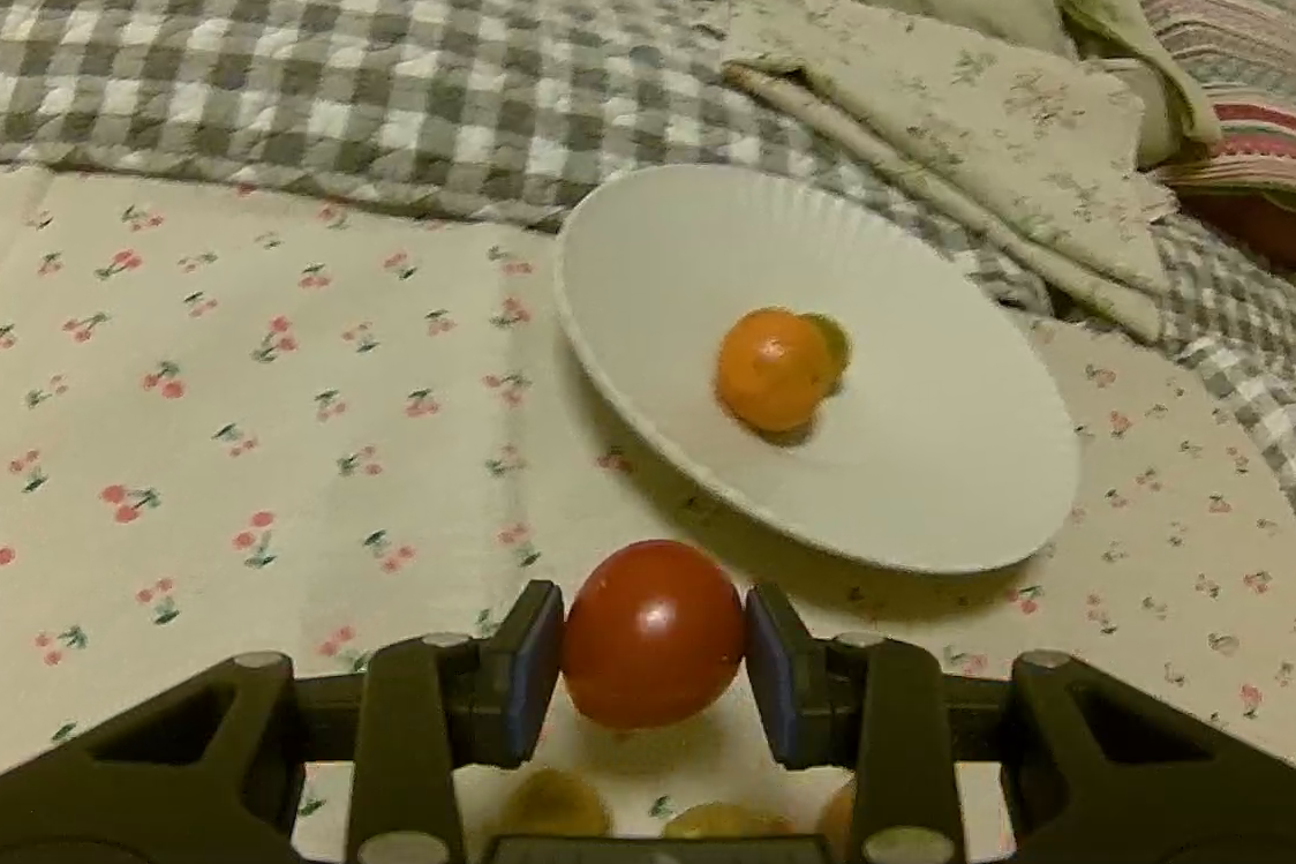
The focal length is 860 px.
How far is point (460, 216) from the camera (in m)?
0.336
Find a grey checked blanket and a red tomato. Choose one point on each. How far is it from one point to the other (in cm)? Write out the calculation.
Grey checked blanket: at (230, 6), depth ≈ 30.7 cm
Red tomato: at (653, 635), depth ≈ 14.5 cm
Gap in the image plane ≈ 27.6 cm
Depth gap = 30.7 − 14.5 = 16.2 cm
Straight-line distance = √(gap in the image plane² + depth gap²) = √(27.6² + 16.2²) = 32.0 cm
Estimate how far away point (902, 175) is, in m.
0.417
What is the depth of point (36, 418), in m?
0.213
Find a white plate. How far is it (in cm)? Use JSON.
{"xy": [944, 502], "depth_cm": 29.6}
